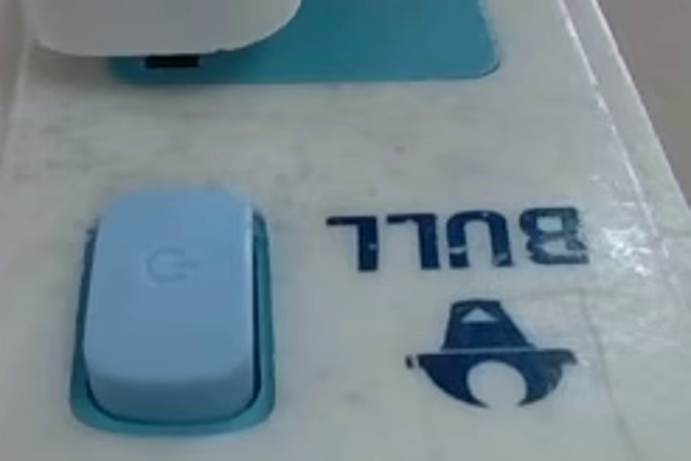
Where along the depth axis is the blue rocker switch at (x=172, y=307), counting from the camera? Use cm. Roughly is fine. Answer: 7 cm
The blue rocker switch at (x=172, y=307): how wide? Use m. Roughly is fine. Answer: 0.01 m
